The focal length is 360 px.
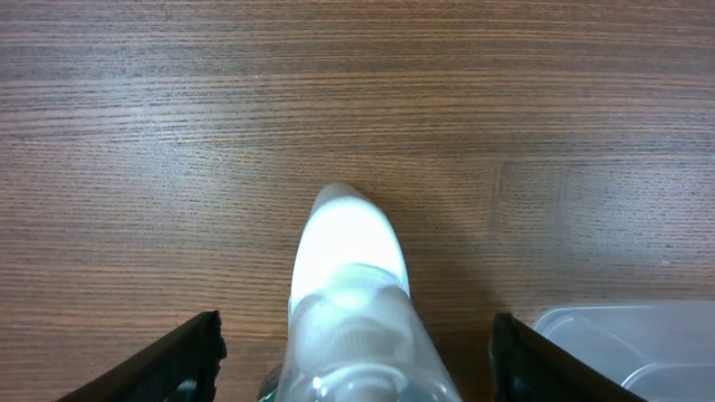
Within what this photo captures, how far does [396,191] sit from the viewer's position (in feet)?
0.622

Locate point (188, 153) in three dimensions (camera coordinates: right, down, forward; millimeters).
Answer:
(-86, -24, 182)

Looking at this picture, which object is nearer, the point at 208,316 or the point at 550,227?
the point at 208,316

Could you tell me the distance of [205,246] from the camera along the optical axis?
187 mm

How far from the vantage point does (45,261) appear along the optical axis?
0.184 m

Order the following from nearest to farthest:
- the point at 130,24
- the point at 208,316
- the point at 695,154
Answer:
the point at 208,316 < the point at 130,24 < the point at 695,154

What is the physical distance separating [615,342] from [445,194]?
133 millimetres

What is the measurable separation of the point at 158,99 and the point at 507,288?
0.680ft

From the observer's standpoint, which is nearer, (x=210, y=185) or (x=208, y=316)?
(x=208, y=316)

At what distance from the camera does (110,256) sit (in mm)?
185

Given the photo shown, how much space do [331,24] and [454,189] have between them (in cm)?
10.4

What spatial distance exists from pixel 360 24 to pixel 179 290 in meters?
0.165

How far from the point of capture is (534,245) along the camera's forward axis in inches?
7.75

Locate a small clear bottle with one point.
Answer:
(349,257)

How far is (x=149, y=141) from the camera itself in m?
0.180

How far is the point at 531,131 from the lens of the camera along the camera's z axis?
0.190 m

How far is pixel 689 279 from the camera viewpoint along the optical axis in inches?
8.03

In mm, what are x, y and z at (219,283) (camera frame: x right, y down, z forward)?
(-73, 43, 190)
